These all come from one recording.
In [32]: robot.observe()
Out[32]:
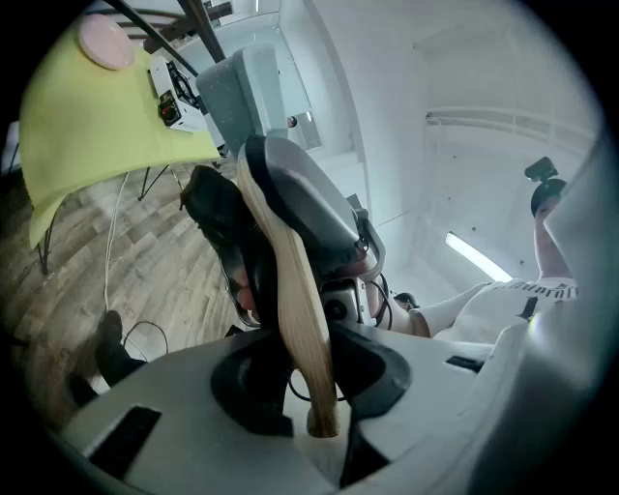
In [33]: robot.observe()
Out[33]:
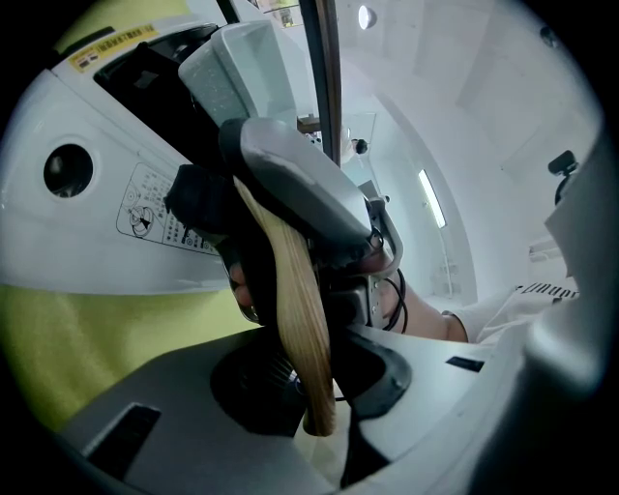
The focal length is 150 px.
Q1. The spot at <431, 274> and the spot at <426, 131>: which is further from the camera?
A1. the spot at <431, 274>

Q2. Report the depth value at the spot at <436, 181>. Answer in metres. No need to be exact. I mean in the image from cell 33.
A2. approx. 1.2 metres

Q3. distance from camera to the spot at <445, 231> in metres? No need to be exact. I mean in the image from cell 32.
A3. approx. 1.9 metres

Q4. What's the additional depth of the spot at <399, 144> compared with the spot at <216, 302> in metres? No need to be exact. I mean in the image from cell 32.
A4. approx. 0.3 metres

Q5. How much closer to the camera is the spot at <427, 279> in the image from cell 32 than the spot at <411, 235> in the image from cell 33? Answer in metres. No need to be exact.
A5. 0.4 metres

